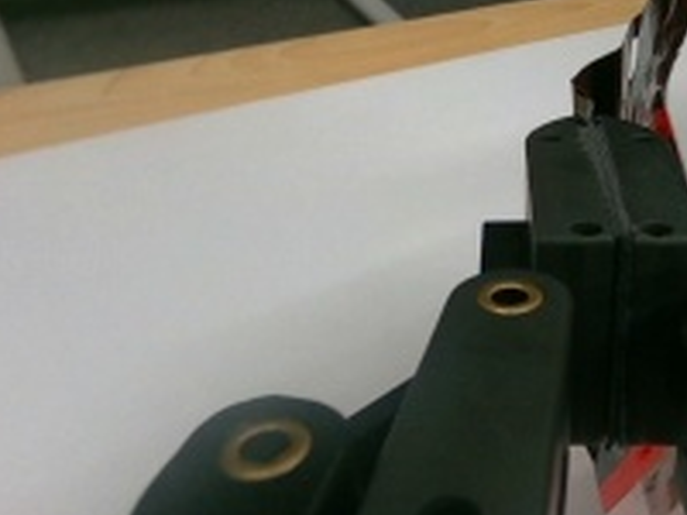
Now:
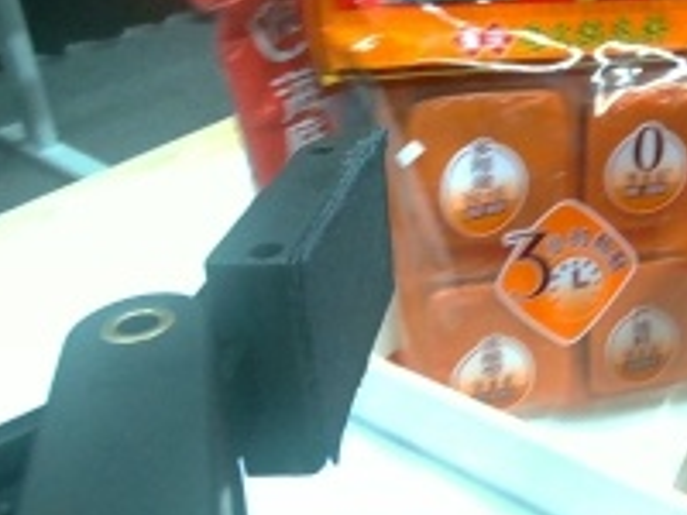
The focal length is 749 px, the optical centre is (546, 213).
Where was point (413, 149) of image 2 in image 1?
out of view
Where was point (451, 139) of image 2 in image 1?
out of view
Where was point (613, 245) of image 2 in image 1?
out of view
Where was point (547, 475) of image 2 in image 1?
out of view
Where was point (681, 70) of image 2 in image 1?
out of view
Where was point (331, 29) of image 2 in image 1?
out of view
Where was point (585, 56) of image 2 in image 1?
out of view
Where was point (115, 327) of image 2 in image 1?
on the gripper
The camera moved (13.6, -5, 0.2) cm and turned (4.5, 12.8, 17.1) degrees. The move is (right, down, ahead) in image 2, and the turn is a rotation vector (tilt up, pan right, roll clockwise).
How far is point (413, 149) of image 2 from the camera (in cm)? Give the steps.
In image 1: out of view, so can't triangulate
Estimated depth ≈ 26.5 cm
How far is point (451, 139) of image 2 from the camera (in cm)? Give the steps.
In image 1: out of view, so can't triangulate
Estimated depth ≈ 26.9 cm
